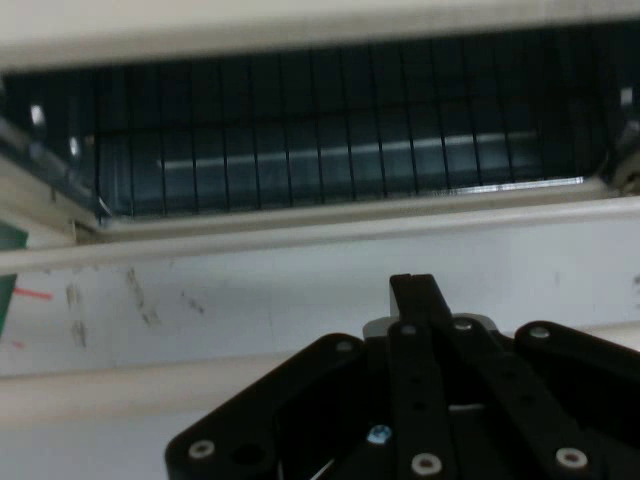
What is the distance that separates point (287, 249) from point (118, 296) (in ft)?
0.49

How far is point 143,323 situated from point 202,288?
0.06 m

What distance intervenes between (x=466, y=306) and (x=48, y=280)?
14.06 inches

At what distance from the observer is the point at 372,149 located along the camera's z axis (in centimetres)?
50.1

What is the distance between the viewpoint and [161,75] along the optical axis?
0.51 m

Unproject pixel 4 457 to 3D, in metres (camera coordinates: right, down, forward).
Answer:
(-0.254, 0.176, 0.491)

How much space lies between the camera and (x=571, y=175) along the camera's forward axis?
474mm

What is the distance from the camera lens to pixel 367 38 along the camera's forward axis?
206 millimetres

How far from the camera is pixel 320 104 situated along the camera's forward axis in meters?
0.51

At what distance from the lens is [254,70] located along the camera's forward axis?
0.51 metres

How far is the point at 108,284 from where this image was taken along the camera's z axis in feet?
1.71

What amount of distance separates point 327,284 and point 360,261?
3.5 cm

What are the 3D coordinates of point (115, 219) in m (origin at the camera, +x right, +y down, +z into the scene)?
(-0.156, -0.015, 0.464)

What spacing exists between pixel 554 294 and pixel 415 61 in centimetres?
22.5

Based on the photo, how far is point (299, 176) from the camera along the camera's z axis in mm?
502

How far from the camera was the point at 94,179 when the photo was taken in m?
0.45

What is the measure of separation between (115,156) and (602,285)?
40.8cm

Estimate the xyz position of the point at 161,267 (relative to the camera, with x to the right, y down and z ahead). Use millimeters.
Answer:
(-137, 24, 524)
